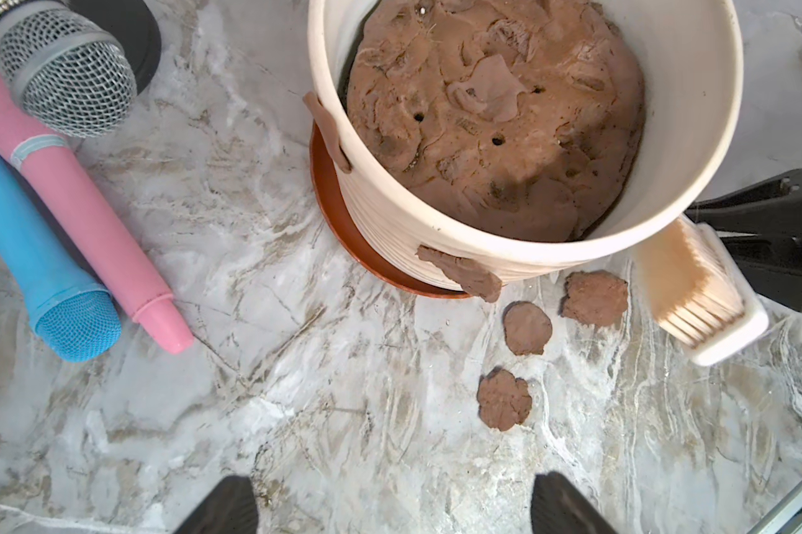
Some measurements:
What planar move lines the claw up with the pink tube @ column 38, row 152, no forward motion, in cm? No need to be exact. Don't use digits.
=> twenty-six centimetres to the left / two centimetres up
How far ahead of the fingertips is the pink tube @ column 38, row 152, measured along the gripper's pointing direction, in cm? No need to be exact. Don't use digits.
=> twenty-four centimetres
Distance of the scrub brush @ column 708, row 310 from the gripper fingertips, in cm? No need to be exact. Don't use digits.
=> eighteen centimetres
